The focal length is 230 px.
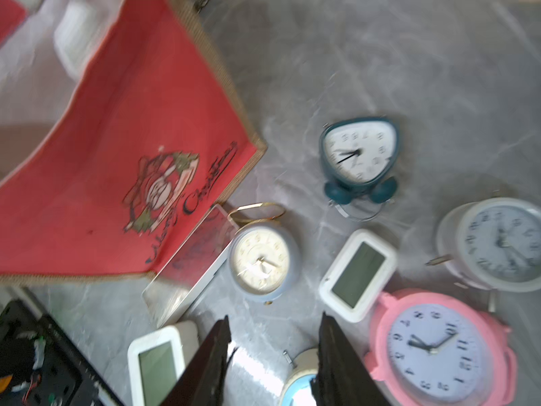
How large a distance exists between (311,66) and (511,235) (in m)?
0.32

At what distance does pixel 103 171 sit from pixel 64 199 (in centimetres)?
2.9

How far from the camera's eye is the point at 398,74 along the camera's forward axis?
12.79 inches

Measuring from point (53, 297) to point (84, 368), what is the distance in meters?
0.13

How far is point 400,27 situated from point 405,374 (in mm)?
422

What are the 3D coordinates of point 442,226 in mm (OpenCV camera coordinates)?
(194, 24, 259)

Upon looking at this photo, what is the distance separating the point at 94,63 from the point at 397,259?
294mm

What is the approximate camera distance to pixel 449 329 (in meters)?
0.22

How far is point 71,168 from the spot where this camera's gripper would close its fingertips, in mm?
150

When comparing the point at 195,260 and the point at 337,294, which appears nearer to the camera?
the point at 337,294

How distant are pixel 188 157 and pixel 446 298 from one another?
29.3 cm

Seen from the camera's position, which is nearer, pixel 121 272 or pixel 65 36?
pixel 65 36

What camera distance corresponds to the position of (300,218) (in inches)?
12.23

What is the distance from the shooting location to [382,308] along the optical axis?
0.780 ft

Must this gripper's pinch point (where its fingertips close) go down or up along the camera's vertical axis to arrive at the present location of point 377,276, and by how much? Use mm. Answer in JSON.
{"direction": "down", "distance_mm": 24}

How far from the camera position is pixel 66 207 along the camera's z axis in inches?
6.12

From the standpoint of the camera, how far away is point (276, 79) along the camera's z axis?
0.37 m

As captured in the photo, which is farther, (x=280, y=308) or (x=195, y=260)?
(x=195, y=260)

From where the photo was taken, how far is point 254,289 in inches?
10.29

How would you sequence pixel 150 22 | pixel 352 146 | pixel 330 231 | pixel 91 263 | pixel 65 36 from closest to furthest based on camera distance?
pixel 65 36 < pixel 150 22 < pixel 91 263 < pixel 352 146 < pixel 330 231

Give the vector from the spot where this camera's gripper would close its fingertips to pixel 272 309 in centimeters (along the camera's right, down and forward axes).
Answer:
(0.2, 7.7, 19.7)

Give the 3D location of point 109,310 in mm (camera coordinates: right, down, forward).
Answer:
(-247, 154, 346)

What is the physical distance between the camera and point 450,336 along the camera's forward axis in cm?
22.0

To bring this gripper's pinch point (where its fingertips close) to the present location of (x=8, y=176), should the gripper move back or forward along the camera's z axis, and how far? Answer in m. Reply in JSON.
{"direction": "forward", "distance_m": 0.021}

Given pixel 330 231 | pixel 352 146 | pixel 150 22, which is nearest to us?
pixel 150 22

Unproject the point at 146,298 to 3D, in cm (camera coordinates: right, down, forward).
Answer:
(-17.3, 12.4, 31.6)

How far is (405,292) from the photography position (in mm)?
240
